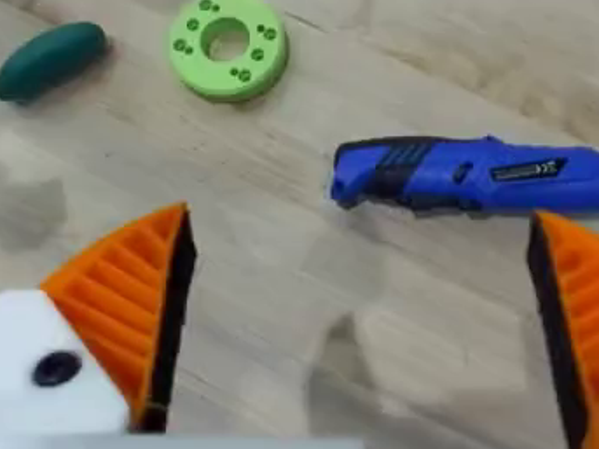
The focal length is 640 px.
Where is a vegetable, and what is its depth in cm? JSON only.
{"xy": [51, 62], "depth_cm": 47.7}
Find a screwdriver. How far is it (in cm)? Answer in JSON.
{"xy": [489, 177], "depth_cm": 42.2}
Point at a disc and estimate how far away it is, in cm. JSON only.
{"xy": [231, 48], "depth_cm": 49.9}
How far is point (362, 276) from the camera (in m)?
0.452
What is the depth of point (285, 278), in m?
0.454
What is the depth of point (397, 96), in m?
0.486
